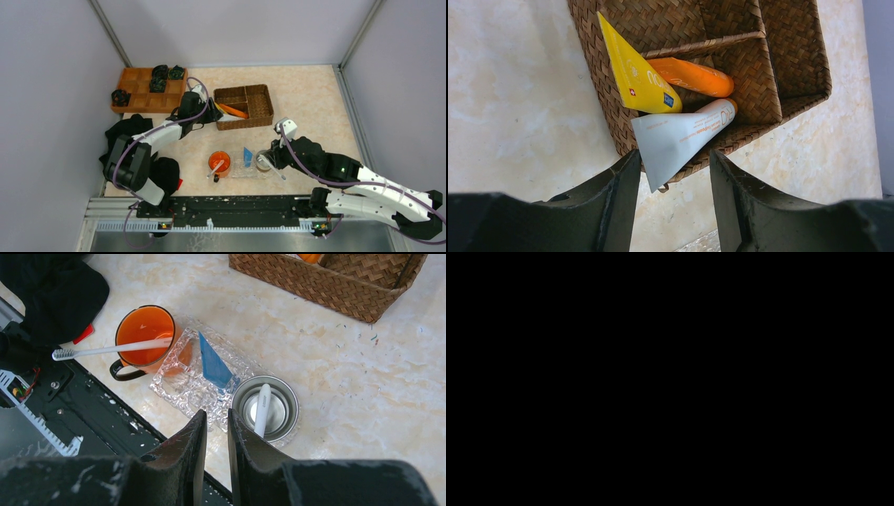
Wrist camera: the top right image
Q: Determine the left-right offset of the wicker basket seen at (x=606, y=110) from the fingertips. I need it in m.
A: Left by 0.062 m
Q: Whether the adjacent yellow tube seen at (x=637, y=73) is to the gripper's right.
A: No
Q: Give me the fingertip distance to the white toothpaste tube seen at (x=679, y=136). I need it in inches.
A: 0.6 in
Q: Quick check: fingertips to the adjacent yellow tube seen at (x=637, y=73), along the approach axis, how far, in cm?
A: 1.7 cm
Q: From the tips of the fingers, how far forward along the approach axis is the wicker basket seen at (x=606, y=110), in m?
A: 0.062 m
